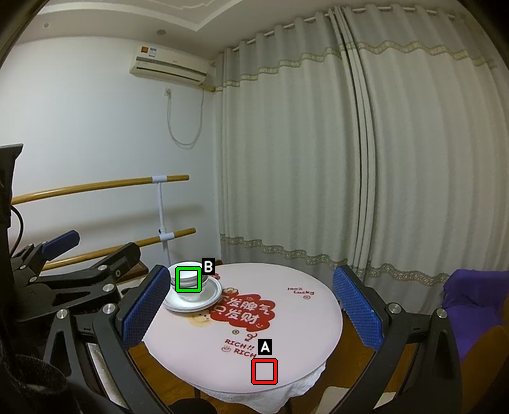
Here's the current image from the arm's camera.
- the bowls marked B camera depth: 49.5 cm
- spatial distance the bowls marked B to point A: 31.4 cm
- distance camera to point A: 30.4 cm
